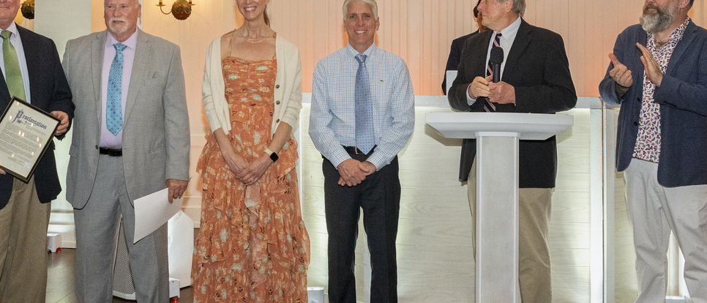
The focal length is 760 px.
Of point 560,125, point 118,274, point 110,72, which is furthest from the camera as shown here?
point 118,274

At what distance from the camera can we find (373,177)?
3348 millimetres

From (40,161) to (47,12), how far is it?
319 cm

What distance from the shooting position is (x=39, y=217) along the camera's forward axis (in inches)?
120

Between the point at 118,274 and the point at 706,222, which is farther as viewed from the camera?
the point at 118,274

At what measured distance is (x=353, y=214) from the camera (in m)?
3.38

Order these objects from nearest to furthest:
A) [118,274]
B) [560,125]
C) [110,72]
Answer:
[560,125] < [110,72] < [118,274]

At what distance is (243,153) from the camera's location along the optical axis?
3.33m

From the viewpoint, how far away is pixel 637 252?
141 inches

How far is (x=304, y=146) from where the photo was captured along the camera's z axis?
423 cm

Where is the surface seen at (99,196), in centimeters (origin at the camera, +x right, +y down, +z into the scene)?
(-113, 20, 329)

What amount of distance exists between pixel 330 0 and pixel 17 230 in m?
4.98

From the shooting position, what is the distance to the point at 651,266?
11.6ft

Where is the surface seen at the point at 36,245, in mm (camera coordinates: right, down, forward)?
(-1316, 390, 3039)

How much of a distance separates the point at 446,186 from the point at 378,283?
3.04 ft

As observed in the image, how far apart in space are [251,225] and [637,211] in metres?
1.74

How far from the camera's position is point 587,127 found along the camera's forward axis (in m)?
4.11

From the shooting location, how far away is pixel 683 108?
10.9ft

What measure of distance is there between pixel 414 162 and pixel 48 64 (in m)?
1.96

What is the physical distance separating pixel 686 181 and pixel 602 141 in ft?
2.61

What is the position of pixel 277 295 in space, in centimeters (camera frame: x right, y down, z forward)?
(-35, 65, 342)

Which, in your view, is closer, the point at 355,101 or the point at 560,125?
the point at 560,125
